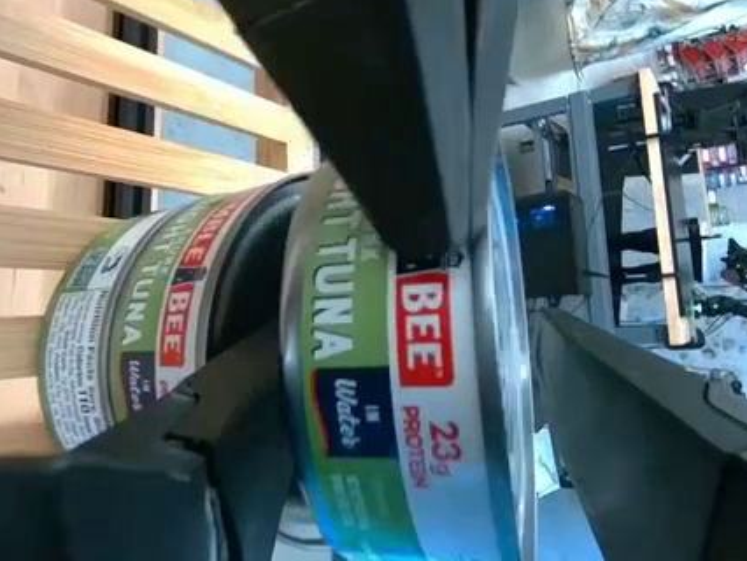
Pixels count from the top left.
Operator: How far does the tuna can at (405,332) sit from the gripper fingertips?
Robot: The tuna can at (405,332) is 1.2in away.
